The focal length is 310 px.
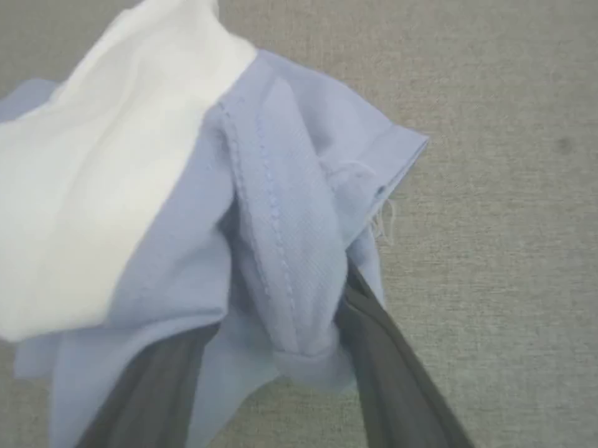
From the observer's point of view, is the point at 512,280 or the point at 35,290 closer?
the point at 35,290

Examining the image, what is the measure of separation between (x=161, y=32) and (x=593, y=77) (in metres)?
0.238

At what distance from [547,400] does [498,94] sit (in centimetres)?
15.5

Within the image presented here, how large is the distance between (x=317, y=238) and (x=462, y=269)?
0.107 metres

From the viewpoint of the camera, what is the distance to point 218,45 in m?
0.090

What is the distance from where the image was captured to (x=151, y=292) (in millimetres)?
67

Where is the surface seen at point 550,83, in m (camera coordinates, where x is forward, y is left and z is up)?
(0.186, -0.145, 0.081)

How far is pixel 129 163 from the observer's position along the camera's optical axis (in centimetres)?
7.0

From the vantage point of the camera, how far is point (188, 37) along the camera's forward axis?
92 millimetres

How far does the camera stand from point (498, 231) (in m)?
0.159

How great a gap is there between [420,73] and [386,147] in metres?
0.064

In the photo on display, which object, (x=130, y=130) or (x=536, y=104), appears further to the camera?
(x=536, y=104)

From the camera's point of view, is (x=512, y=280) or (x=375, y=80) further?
(x=375, y=80)

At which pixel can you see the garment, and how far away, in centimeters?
(271, 187), 7.5 centimeters

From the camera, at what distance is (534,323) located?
14.7cm

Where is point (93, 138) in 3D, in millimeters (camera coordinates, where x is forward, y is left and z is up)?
(76, 54, 23)

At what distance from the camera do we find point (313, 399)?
13.9 cm

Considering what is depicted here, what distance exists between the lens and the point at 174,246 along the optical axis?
68 millimetres
